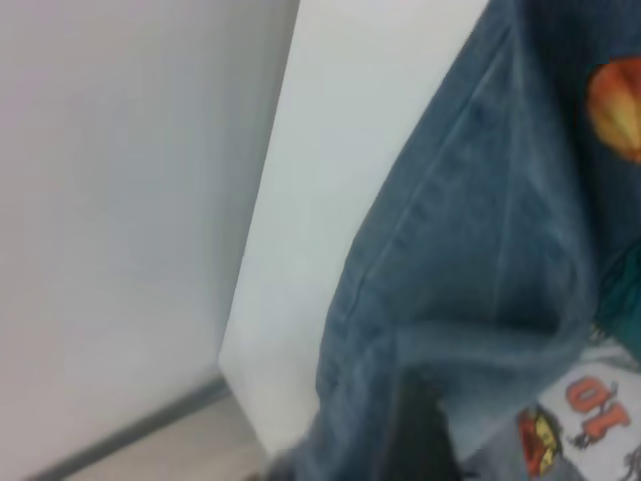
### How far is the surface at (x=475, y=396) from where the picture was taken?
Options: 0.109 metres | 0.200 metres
0.109 metres

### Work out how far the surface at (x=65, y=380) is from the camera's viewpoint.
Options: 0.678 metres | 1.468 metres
0.678 metres

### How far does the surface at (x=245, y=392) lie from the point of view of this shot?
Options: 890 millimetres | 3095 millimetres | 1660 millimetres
890 millimetres

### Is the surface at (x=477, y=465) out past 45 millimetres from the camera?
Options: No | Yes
Yes

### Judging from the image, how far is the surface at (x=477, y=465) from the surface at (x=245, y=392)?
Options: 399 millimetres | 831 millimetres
831 millimetres

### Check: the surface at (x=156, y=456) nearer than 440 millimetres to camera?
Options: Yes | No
No

